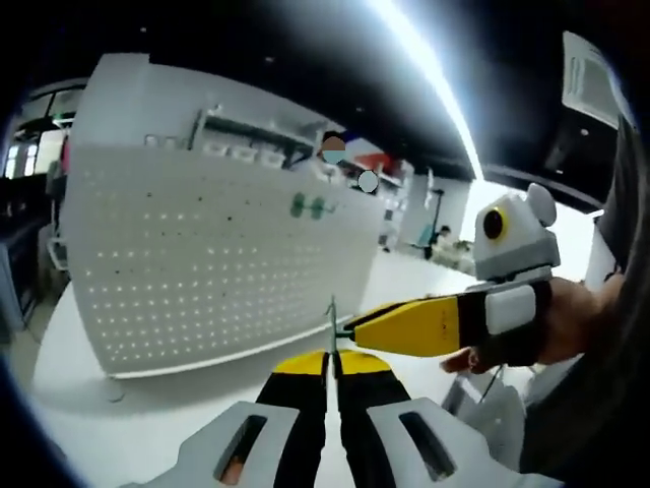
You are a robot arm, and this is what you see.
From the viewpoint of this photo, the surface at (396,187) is 14.9 feet away.
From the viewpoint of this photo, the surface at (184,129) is 6.1 feet away.
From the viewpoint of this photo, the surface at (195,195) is 0.8 feet away.
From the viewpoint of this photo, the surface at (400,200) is 15.6 feet away.
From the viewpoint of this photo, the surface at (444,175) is 15.7 feet away.
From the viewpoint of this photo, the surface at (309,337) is 1.7 feet away.
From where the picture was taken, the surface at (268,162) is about 7.1 feet away.
